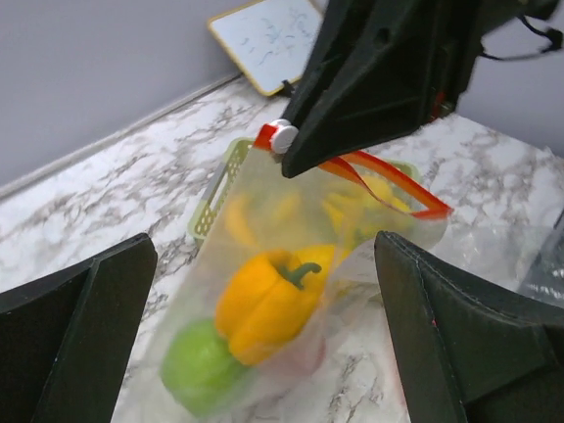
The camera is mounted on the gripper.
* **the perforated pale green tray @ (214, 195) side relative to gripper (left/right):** left
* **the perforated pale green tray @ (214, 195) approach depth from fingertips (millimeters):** 271
